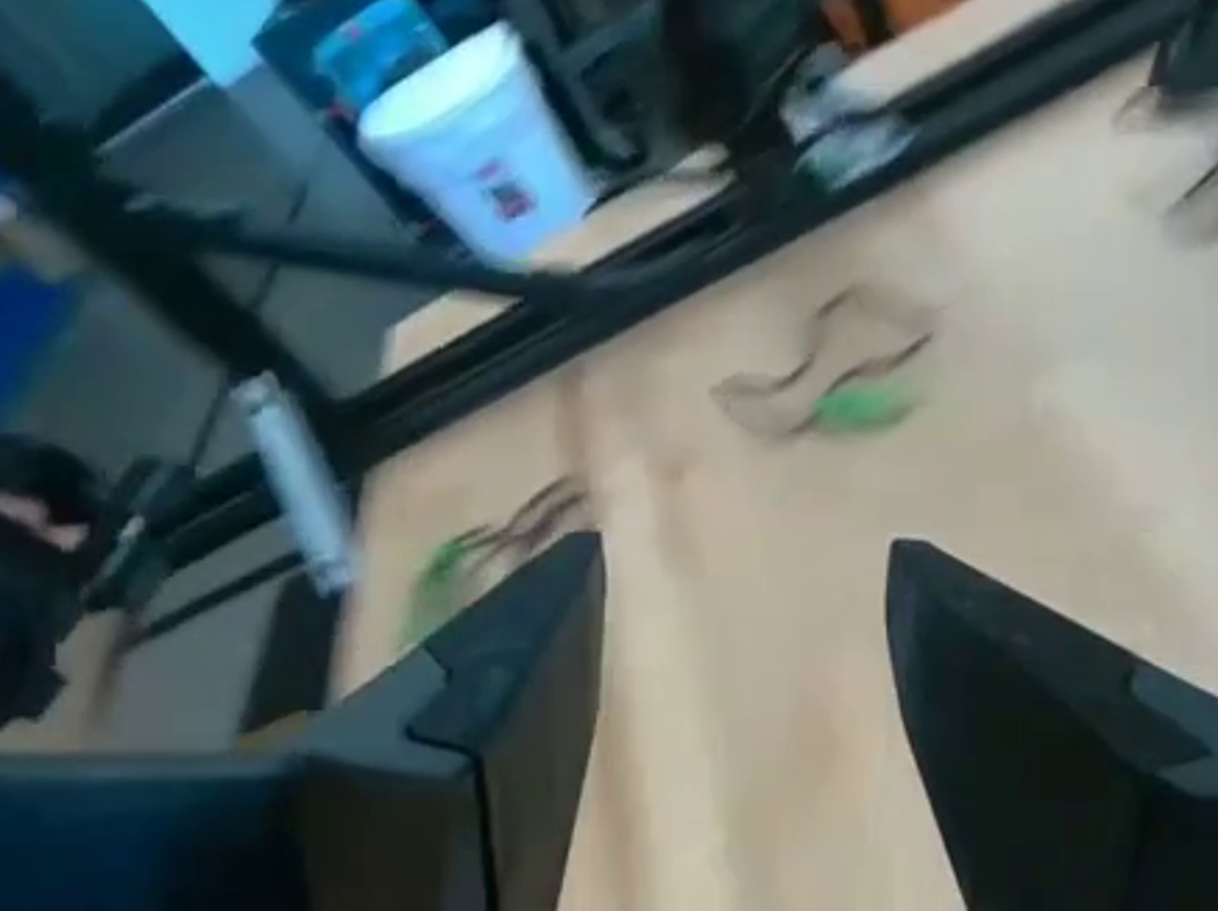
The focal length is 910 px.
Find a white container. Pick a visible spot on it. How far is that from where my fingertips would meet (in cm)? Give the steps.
Where the fingertips would meet: at (753, 568), depth ~ 10.9 cm
White container: at (461, 132), depth ~ 217.7 cm
Forward = object depth - fingertip depth = 217.7 - 10.9 = 206.8 cm
Right of the fingertips ~ -50.3 cm
Down from the fingertips ~ -69.9 cm
Straight-line distance = sqrt(forward**2 + right**2 + down**2) = sqrt(206.8**2 + (-50.3)**2 + (-69.9)**2) = 224.0 cm
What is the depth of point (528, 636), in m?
0.08
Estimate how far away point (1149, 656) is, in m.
0.32
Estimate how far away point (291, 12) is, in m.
2.37
